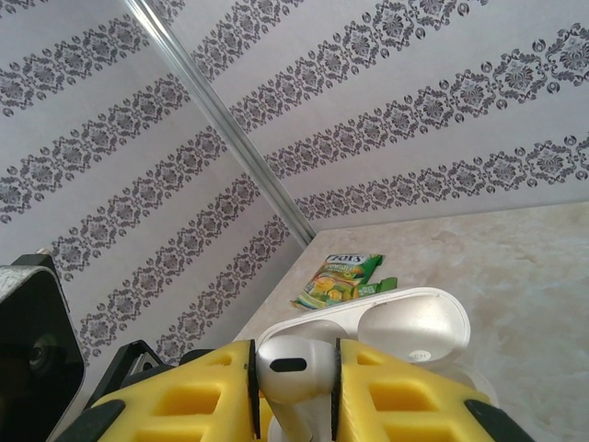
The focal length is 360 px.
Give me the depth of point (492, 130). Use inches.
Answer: The depth is 20.5 inches.
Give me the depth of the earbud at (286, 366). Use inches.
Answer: The depth is 3.1 inches.
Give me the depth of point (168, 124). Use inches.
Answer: The depth is 30.5 inches.
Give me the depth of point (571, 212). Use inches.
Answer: The depth is 19.9 inches.
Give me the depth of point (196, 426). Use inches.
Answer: The depth is 2.2 inches.
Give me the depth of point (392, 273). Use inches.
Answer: The depth is 24.8 inches.
